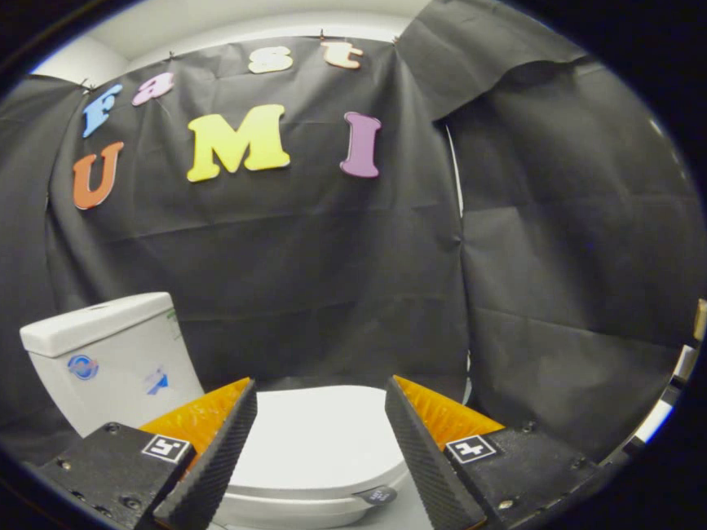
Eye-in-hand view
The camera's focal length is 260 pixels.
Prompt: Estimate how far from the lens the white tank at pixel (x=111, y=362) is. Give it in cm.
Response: About 24.3 cm from the camera.

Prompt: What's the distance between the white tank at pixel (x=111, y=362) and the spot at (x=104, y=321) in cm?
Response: I get 7.7 cm.

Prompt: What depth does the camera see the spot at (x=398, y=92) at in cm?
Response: That's 91.5 cm.

